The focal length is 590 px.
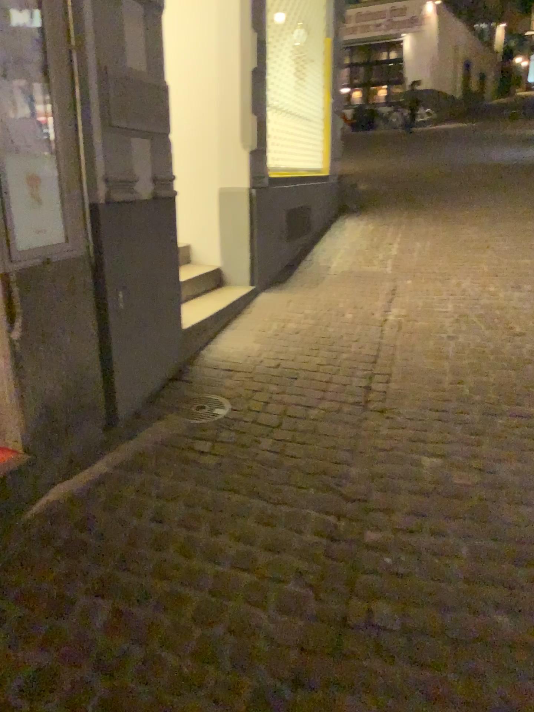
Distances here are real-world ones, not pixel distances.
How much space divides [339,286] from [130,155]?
8.09 feet

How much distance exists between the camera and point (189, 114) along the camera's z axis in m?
4.54

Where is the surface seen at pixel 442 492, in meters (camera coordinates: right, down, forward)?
(0.68, 0.55, 2.26)

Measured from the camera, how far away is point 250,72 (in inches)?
164

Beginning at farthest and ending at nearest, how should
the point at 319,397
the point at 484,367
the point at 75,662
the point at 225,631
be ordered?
1. the point at 484,367
2. the point at 319,397
3. the point at 225,631
4. the point at 75,662

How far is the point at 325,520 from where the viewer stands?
212 centimetres

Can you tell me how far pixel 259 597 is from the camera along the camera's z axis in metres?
1.79

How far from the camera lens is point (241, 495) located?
7.36 ft

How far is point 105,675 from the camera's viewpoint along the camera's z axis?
5.03 ft

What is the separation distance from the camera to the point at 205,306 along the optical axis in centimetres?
398

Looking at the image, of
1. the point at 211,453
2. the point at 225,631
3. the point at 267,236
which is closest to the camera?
the point at 225,631

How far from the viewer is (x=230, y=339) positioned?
370 centimetres

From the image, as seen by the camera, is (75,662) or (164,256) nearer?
(75,662)

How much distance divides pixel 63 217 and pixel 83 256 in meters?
0.18

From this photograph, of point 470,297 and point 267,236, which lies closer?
point 470,297

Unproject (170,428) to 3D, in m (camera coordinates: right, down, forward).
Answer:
(-0.44, 0.37, 2.70)

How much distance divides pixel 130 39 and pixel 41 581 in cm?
211

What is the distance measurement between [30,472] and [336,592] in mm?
1167

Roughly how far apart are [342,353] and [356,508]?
144 cm

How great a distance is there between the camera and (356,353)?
350 cm

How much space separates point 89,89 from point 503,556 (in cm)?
223

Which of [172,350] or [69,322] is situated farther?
[172,350]

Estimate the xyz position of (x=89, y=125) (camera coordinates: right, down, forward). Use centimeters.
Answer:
(-69, -87, 229)
